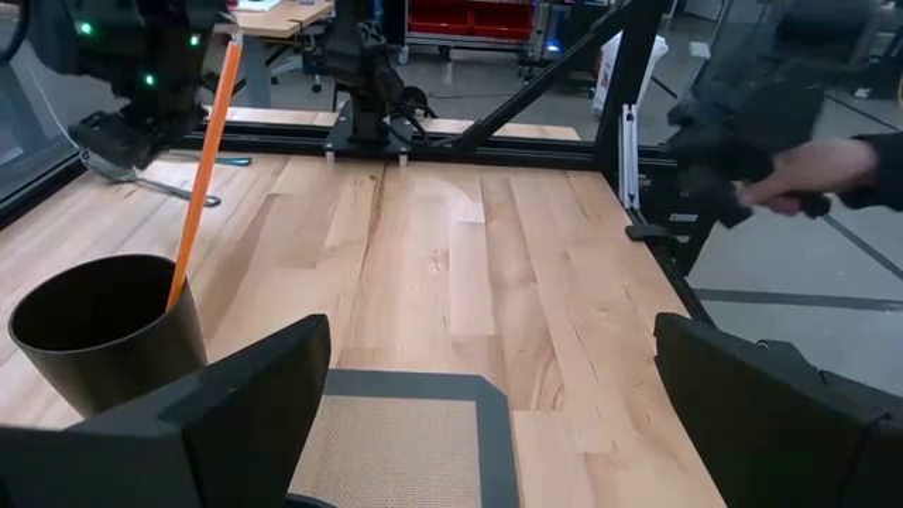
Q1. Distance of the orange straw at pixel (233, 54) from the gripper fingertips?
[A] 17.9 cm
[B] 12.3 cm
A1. A

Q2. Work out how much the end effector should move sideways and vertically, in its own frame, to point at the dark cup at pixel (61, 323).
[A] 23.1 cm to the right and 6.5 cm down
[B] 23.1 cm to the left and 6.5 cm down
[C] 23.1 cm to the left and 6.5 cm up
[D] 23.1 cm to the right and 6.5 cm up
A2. B

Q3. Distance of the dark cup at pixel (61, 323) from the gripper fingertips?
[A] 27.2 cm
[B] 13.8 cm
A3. A

